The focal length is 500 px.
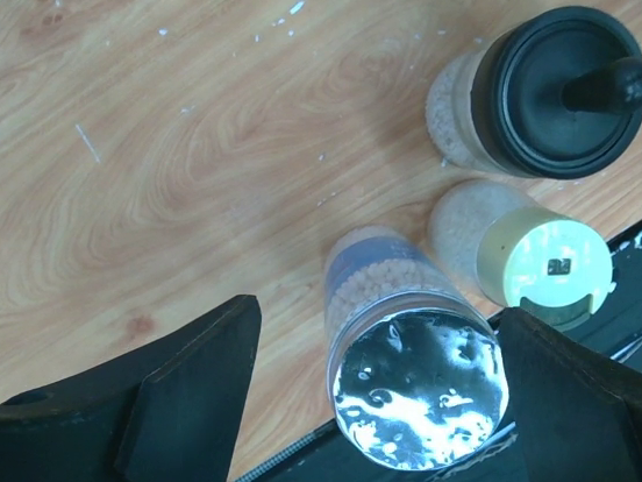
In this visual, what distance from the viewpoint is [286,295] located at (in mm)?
300

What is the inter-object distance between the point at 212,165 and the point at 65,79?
0.084 metres

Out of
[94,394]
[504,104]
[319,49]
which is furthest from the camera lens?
[319,49]

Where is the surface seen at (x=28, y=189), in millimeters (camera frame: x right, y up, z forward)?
(-155, 27, 287)

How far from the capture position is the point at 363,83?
277 mm

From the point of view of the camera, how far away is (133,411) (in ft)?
0.262

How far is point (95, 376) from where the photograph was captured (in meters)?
0.092

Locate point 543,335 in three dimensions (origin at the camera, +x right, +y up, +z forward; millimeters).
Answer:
(51, -22, 109)

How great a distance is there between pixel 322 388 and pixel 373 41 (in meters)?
0.205

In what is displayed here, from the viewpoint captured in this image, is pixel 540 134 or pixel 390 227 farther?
pixel 390 227

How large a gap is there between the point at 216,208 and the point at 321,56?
0.101 m

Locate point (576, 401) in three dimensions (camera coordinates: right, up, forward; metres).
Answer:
(0.046, -0.029, 0.085)

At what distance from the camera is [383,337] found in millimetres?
147

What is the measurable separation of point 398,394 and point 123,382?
86mm

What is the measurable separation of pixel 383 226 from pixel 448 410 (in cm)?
15.6

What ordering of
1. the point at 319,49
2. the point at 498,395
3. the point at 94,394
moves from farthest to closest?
1. the point at 319,49
2. the point at 498,395
3. the point at 94,394

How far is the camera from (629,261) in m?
0.299

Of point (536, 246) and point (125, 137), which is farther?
point (125, 137)

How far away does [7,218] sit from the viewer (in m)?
0.290

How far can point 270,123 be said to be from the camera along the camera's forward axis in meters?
0.281

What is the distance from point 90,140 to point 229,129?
7.3 centimetres

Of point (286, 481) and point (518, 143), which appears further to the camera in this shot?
point (286, 481)

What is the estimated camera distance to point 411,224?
11.53 inches
